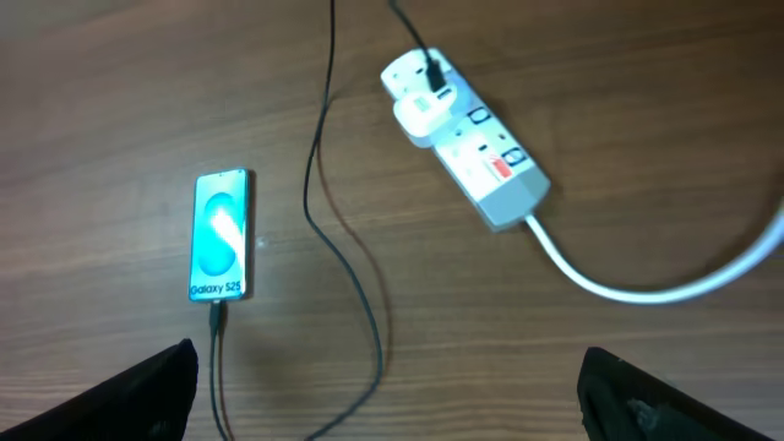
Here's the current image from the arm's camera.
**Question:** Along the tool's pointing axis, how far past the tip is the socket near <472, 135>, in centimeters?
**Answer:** About 30.4 centimeters, forward only.

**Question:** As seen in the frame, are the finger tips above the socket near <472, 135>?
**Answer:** No.

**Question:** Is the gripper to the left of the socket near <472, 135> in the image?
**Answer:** yes

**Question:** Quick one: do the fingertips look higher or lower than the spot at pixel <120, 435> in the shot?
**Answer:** In the shot, the fingertips appear higher than the spot at pixel <120, 435>.

